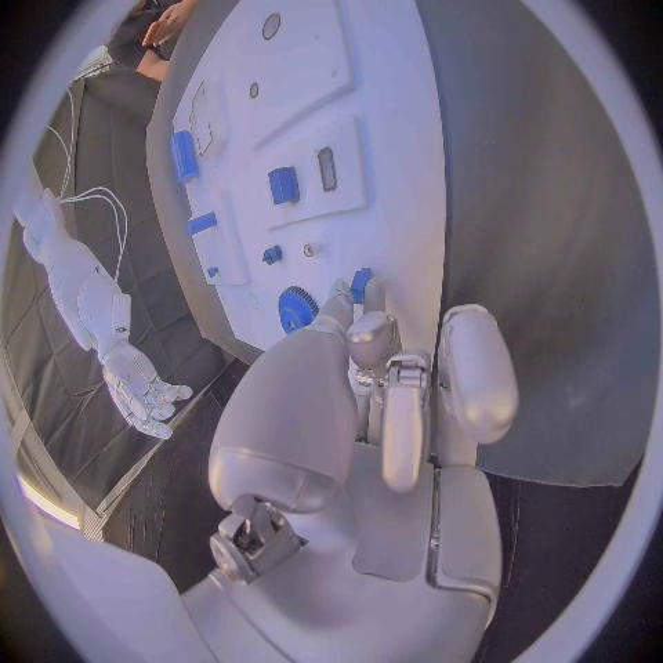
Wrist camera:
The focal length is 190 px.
point (249, 292) vs point (239, 263) closest	point (239, 263)
measured depth of point (473, 218) (centimeters)	9.1
true distance point (434, 236) to point (473, 218) (centimeters)	2.8
point (434, 236) depth (centimeters)	10.6
